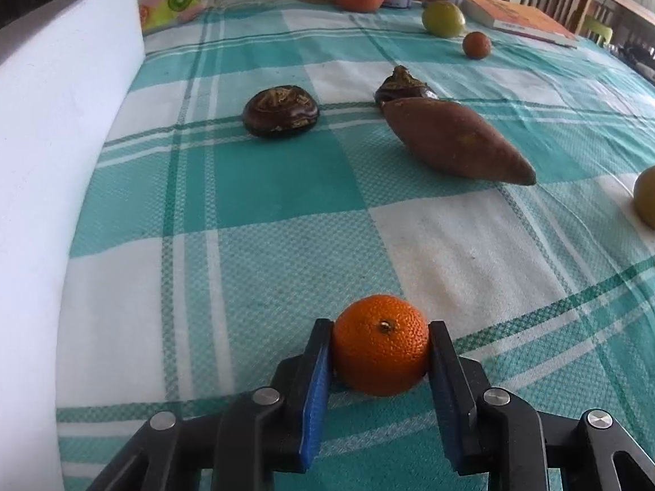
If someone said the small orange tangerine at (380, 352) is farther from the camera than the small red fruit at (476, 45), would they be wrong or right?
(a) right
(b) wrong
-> b
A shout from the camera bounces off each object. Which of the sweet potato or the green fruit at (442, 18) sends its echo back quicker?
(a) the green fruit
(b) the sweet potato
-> b
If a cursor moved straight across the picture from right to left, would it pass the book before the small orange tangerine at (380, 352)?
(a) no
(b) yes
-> b
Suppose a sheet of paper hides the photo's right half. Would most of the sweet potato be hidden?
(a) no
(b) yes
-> b
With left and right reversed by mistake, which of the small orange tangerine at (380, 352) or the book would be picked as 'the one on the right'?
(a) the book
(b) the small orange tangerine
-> b
